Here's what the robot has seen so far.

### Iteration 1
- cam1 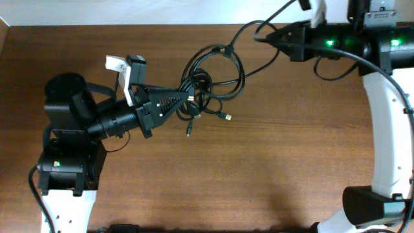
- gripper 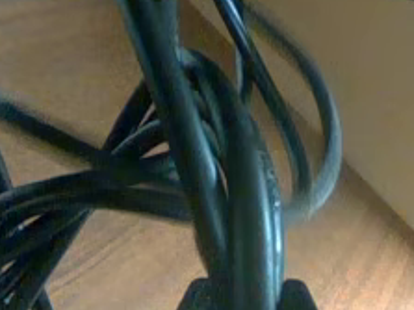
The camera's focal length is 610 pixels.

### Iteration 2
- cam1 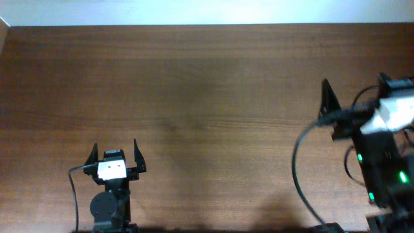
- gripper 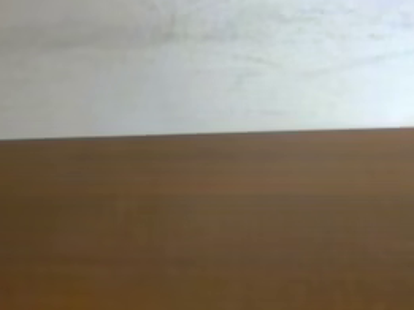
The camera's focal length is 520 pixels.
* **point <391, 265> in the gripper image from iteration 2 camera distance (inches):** 14.8
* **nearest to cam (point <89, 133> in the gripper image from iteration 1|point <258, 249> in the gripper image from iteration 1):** point <258, 249> in the gripper image from iteration 1
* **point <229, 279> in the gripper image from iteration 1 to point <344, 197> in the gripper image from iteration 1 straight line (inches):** 35.3
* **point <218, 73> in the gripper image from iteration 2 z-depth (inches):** 23.8
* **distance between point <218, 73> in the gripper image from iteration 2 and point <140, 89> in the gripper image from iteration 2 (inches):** 3.8
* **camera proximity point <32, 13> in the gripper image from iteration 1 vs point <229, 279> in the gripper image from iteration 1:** point <229, 279> in the gripper image from iteration 1
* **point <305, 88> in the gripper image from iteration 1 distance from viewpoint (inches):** 40.4
